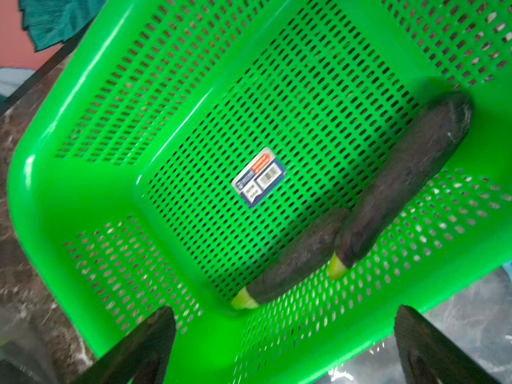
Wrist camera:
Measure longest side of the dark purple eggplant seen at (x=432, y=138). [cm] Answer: 16.7 centimetres
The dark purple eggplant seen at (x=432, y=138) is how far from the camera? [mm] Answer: 172 millimetres
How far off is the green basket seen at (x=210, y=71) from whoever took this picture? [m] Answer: 0.219 metres
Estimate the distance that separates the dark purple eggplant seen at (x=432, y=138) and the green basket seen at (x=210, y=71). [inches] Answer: 8.0 inches
